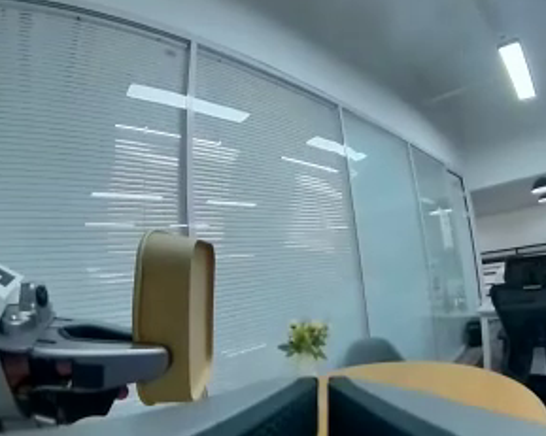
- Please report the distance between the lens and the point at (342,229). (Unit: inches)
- 70 in.
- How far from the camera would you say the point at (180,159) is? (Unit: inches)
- 48 in.
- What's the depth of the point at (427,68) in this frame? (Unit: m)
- 3.01 m.
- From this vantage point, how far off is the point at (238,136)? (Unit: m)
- 1.44 m.
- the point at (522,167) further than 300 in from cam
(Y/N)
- N.
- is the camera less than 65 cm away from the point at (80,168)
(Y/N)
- N.
